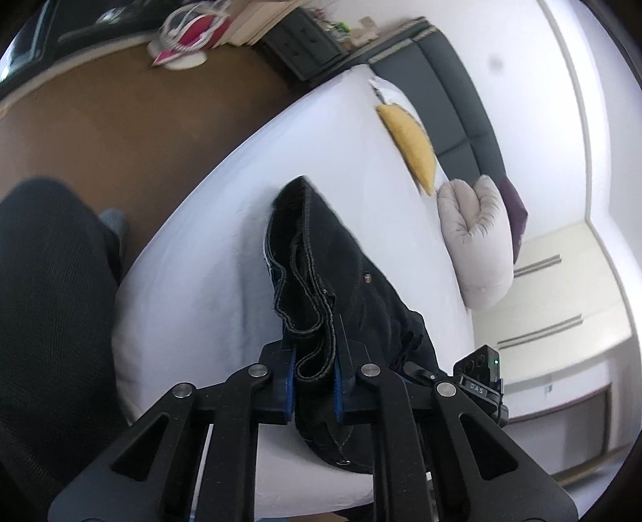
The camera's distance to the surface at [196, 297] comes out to 16.2cm.
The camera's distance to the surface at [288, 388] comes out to 7.3cm.
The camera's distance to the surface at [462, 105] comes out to 120.5cm.
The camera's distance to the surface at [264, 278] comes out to 20.5cm.
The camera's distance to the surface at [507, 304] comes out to 193.1cm.
